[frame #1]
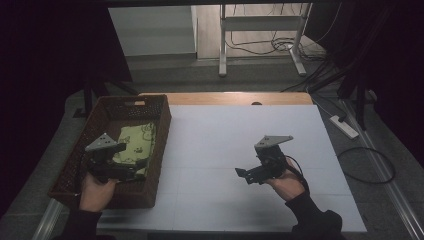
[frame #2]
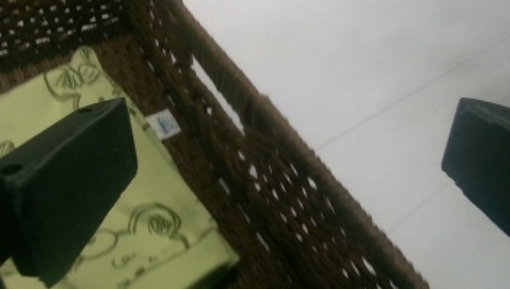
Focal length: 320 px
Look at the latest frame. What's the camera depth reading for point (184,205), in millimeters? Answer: 210
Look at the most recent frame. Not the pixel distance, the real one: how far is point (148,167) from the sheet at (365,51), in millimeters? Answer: 280
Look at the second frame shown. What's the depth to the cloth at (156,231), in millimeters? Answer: 207
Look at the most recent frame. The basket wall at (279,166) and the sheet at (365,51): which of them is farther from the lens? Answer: sheet
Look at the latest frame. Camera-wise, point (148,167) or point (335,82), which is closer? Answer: point (148,167)
